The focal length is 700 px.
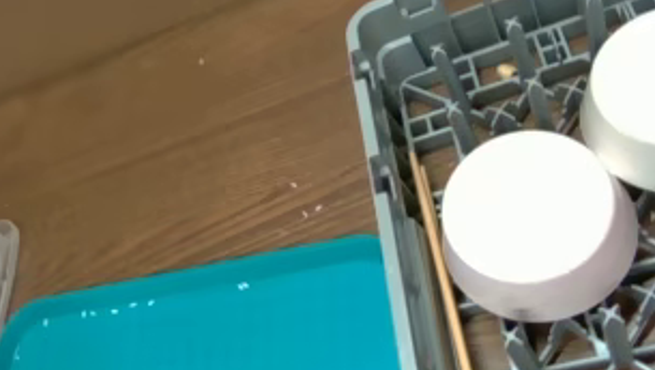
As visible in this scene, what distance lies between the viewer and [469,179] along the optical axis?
0.430 metres

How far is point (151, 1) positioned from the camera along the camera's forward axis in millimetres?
745

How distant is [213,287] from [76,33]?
14.49 inches

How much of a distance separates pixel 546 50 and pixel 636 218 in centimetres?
17.6

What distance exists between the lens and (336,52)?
0.661 m

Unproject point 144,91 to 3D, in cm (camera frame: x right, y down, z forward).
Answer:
(-20.0, -10.2, 74.9)

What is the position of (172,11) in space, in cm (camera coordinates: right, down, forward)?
(-17.2, -19.1, 75.9)

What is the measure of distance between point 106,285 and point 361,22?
33.7cm

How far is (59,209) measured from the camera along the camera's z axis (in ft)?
2.353

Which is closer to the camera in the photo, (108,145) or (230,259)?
(230,259)

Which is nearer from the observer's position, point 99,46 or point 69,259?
point 69,259

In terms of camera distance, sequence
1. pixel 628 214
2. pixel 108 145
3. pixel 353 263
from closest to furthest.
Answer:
1. pixel 628 214
2. pixel 353 263
3. pixel 108 145

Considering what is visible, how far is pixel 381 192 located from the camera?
0.456 metres

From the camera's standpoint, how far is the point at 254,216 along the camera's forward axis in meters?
0.609

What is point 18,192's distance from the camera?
0.759m

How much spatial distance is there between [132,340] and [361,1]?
38.1cm

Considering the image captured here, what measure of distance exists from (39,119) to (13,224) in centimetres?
14.3

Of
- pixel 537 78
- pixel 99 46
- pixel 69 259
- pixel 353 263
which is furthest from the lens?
pixel 99 46

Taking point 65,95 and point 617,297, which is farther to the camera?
point 65,95

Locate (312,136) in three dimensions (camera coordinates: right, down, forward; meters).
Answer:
(-0.015, -0.043, 0.625)

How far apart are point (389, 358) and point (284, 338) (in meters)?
0.087

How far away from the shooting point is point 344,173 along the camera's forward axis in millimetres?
593

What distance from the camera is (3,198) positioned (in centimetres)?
76.4
